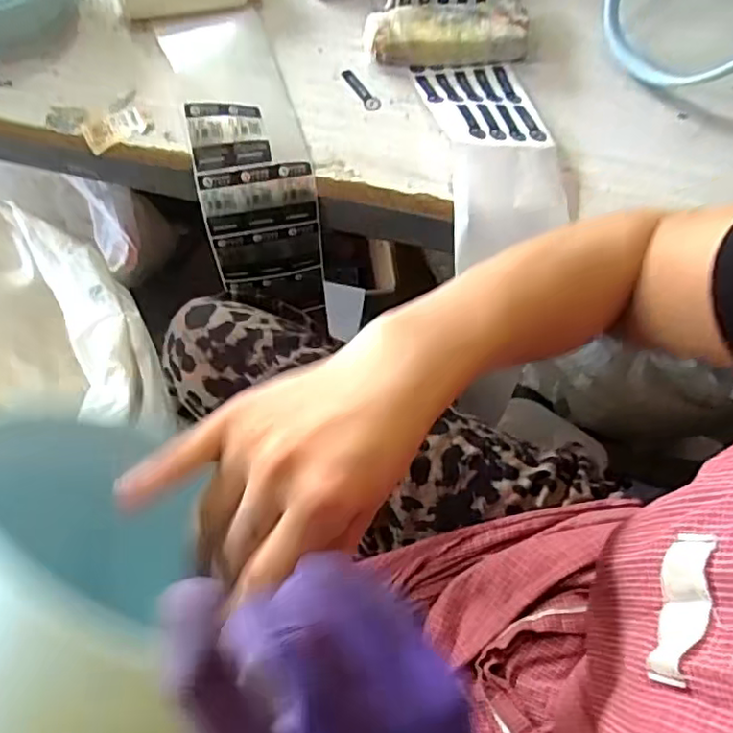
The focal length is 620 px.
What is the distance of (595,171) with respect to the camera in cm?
57.9

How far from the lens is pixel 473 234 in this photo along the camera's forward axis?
53.4 cm

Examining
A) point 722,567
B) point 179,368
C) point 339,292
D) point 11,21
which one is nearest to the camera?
point 722,567

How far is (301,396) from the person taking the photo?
0.937ft

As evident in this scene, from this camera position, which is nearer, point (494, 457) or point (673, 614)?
point (673, 614)

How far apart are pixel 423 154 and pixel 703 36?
32.2cm

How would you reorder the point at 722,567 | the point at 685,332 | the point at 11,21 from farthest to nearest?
the point at 11,21, the point at 685,332, the point at 722,567

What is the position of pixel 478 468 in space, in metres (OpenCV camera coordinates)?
(0.091, 0.087, 0.511)

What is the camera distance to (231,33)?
0.61m

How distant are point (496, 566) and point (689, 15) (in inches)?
23.26

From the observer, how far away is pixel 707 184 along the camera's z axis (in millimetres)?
595

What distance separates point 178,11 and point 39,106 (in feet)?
0.52

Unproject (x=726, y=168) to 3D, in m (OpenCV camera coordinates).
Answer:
(0.313, -0.168, 0.600)

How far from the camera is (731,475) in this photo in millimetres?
265

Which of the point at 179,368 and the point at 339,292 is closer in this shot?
the point at 179,368

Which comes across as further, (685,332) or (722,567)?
(685,332)

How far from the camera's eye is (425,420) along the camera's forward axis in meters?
0.30

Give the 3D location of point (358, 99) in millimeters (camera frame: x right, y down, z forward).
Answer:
(-11, -237, 599)

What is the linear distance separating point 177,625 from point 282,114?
51.2 centimetres

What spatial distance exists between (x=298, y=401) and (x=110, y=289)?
358 mm

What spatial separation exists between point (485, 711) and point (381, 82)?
1.764ft

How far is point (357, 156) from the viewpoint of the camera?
562mm

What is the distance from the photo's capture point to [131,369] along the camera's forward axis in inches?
20.89
